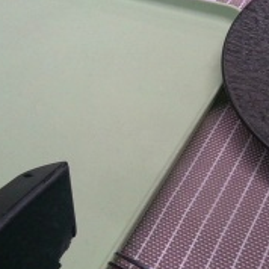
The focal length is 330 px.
From where this photo was taken, how far away is the spot at pixel (268,100)?

19.7 centimeters.

What is the depth value of the spot at pixel (167,118)?

23.5 centimeters.

How far does the camera sit from the spot at pixel (2,17)?

36.3 centimeters.

What is the distance between the spot at pixel (47,56) and the spot at pixel (239,71), measured point to point?

17.3 centimeters.

